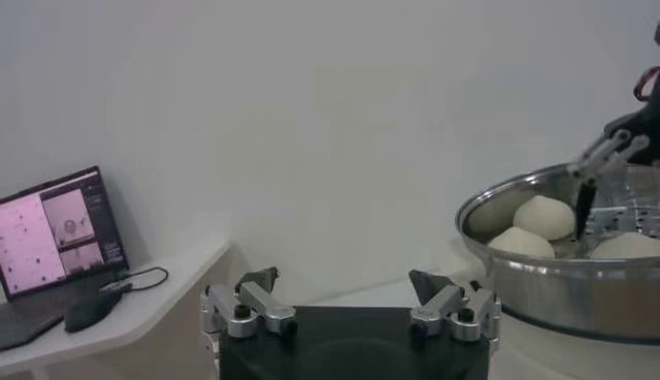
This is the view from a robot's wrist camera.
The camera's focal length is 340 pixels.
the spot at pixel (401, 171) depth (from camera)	0.719 m
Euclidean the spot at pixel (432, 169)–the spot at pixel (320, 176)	0.239 m
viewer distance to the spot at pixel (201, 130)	0.747 m
